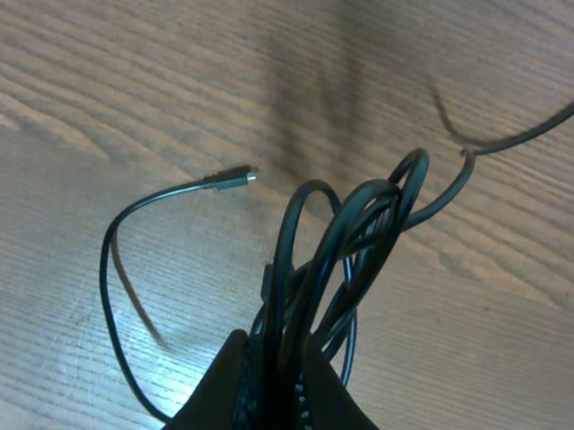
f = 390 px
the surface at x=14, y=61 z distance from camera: 24.5 cm
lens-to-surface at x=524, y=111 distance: 29.0 cm
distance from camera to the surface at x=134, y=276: 25.9 cm
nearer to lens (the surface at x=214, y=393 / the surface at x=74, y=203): the surface at x=214, y=393
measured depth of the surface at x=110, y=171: 25.5 cm
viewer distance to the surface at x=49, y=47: 24.8 cm
